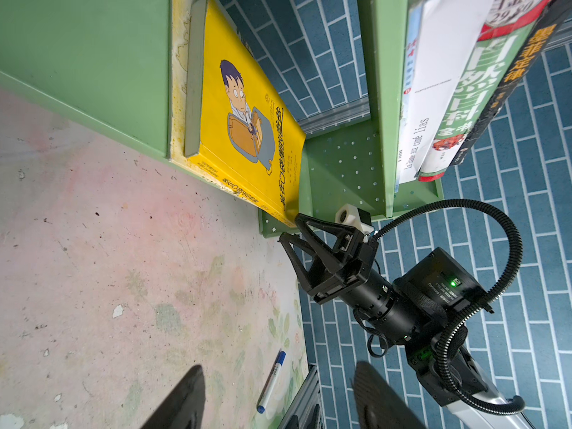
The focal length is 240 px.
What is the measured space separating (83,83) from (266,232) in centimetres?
44.4

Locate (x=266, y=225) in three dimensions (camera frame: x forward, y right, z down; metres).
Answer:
(0.558, -0.048, 0.026)

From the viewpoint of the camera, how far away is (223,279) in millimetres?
403

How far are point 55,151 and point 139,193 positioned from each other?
8.3cm

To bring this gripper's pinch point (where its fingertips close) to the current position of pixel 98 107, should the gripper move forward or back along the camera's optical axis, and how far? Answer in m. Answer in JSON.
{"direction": "forward", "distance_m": 0.043}

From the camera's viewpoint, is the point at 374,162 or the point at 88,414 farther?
the point at 374,162

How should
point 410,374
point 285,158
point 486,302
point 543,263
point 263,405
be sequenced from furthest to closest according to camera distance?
point 410,374, point 543,263, point 263,405, point 285,158, point 486,302

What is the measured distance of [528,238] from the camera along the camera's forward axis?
0.59 m

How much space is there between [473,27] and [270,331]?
529 millimetres

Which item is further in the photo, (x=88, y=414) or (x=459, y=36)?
(x=88, y=414)

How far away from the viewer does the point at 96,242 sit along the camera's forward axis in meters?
0.23

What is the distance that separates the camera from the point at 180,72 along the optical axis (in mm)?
193

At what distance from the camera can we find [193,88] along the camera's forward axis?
0.650 feet

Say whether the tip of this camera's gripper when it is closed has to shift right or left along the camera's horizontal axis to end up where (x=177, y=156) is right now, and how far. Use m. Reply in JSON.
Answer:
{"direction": "left", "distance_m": 0.076}

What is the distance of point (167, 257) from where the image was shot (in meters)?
0.31

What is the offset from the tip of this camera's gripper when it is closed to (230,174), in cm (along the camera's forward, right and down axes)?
(12.9, -4.7, -9.1)

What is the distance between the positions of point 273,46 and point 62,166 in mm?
448

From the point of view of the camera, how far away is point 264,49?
0.52 metres

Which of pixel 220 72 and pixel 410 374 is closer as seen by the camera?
pixel 220 72

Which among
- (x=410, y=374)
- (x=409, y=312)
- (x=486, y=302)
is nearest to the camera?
(x=486, y=302)

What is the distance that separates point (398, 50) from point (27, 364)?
12.08 inches

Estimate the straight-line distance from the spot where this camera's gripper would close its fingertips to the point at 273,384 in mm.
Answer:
472

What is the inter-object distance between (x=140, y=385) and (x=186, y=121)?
10.13 inches

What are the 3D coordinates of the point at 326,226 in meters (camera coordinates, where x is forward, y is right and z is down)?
(0.305, 0.051, 0.017)

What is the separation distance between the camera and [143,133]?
0.15 m

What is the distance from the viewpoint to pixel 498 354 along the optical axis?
58.5 cm

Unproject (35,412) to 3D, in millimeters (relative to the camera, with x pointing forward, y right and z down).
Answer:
(166, -192, 141)
